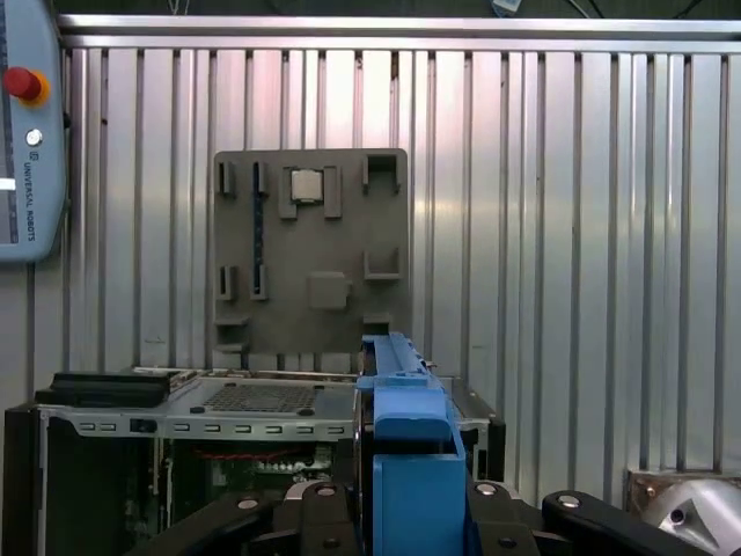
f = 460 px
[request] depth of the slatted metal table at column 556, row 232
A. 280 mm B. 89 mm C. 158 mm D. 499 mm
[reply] D.
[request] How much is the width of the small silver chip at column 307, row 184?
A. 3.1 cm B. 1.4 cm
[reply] A.
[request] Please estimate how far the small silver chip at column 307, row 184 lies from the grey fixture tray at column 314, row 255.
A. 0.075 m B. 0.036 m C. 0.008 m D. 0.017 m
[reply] A.
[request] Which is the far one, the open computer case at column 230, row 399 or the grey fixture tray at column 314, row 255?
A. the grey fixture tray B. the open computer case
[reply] A.
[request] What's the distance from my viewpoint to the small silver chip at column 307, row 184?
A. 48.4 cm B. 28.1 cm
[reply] A.
